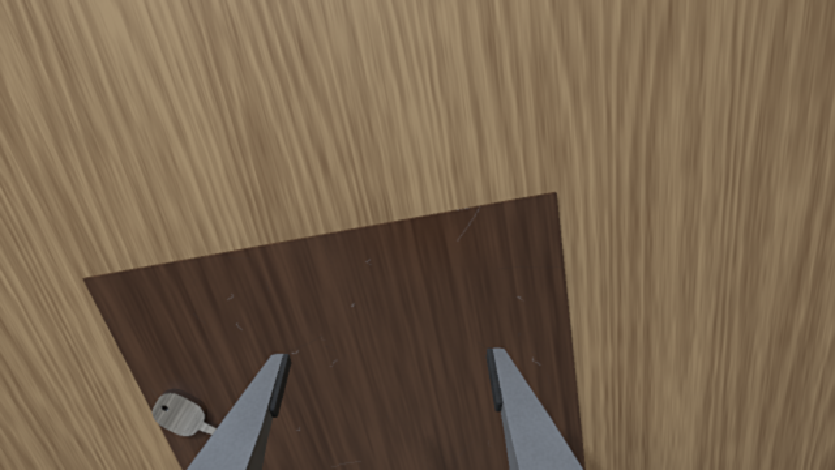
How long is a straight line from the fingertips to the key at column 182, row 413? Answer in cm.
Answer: Measured at the fingertips, my distance to the key at column 182, row 413 is 15.4 centimeters.
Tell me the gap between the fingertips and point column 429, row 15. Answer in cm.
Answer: Point column 429, row 15 is located 12.2 centimeters from the end effector's fingertips.
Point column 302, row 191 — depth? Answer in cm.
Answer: The estimated depth of point column 302, row 191 from the camera is 18.9 centimeters.
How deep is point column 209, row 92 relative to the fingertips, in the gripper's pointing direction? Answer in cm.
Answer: Along the tool axis, point column 209, row 92 sits beyond the tool tip by 8.6 centimeters.
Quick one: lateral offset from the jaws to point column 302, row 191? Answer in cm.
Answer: Lining my fingers up with point column 302, row 191 takes a sideways move of 3.9 centimeters left.
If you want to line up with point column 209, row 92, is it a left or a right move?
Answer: To line up with point column 209, row 92, the gripper must shift left.
